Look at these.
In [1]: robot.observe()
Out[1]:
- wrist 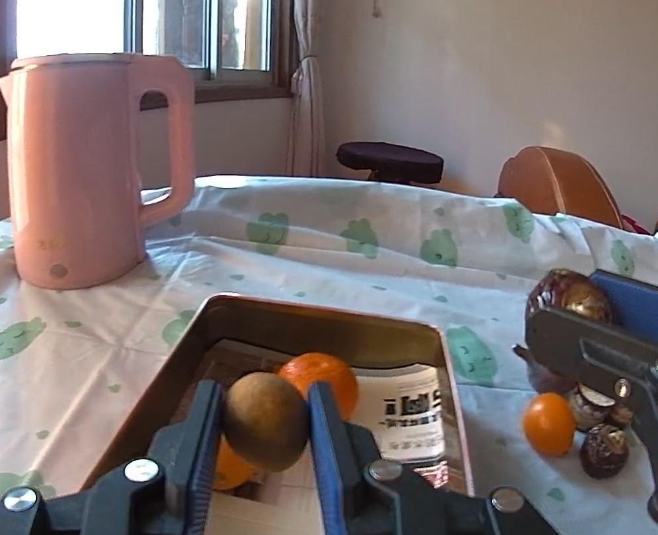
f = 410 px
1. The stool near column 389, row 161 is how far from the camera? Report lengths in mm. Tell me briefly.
Maybe 2033 millimetres.
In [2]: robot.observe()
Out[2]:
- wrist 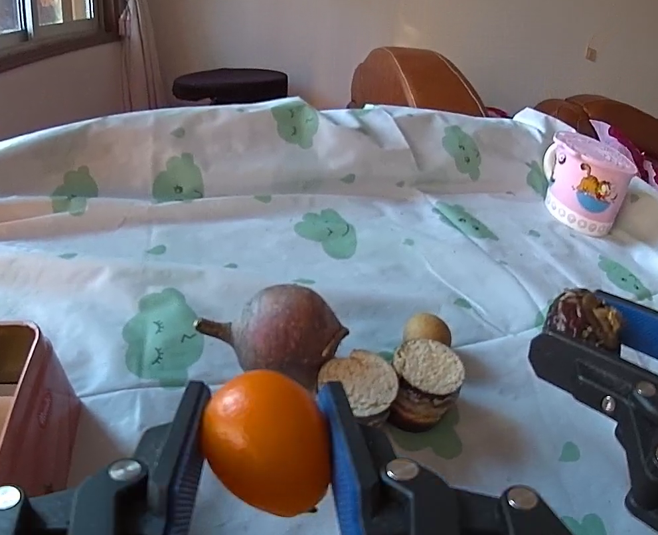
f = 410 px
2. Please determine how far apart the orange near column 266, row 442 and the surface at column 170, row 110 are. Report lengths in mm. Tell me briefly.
About 346 millimetres, straight-line.
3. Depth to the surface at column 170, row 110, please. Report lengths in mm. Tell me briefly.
Approximately 343 millimetres.
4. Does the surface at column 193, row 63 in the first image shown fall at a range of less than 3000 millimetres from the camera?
Yes
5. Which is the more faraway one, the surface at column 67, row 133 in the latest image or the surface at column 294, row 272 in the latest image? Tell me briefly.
The surface at column 67, row 133 in the latest image sits farther back.
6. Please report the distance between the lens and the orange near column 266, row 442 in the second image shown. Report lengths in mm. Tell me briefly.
I'd say 87 millimetres.
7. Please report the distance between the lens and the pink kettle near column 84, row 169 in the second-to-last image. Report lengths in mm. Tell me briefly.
297 millimetres.
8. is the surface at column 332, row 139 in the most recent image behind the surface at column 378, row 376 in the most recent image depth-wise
Yes
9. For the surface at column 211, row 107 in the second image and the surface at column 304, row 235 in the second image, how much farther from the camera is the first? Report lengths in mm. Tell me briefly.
60 millimetres.
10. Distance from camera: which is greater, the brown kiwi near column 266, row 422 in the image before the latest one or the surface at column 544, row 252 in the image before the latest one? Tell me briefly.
The surface at column 544, row 252 in the image before the latest one, I'd say.
